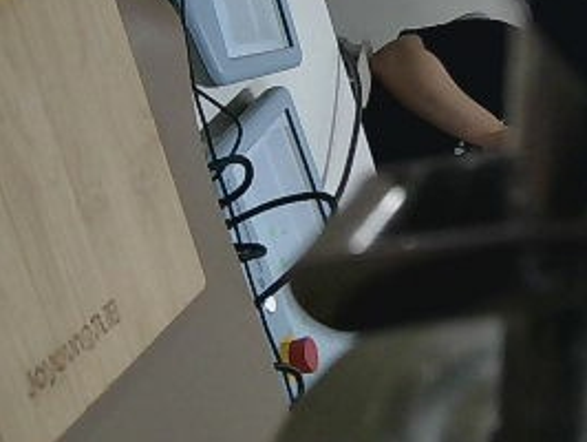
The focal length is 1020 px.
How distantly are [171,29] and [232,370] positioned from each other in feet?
0.61

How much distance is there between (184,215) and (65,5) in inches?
5.43

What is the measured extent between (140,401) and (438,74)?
140.4cm

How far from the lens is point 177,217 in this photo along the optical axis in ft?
1.65

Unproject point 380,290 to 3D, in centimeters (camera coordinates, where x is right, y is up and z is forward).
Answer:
(1.5, -1.2, 17.1)

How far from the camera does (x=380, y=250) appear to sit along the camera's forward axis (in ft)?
0.57

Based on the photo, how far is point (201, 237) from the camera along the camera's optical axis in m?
0.56

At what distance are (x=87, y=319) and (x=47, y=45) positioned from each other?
11.1cm

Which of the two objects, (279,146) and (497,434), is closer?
(497,434)

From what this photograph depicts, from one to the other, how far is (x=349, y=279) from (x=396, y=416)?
4.0 cm

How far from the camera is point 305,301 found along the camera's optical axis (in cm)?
17.8

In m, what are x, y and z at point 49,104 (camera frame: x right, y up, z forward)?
(-0.096, 0.047, 0.419)

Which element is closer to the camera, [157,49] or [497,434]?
[497,434]

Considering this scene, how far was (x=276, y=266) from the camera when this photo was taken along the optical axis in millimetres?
843

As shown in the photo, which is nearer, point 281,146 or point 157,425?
point 157,425

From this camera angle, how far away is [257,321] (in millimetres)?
601

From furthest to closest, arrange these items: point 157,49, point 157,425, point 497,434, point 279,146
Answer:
point 279,146 > point 157,49 > point 157,425 > point 497,434

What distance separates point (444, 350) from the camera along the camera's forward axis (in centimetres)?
20.3

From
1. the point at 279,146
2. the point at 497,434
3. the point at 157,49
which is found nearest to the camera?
the point at 497,434

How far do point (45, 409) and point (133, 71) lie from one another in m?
0.17

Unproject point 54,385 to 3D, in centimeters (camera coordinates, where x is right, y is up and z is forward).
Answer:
(-8.5, -5.9, 38.8)

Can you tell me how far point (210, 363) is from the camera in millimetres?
541

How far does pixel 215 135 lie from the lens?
82.3 cm
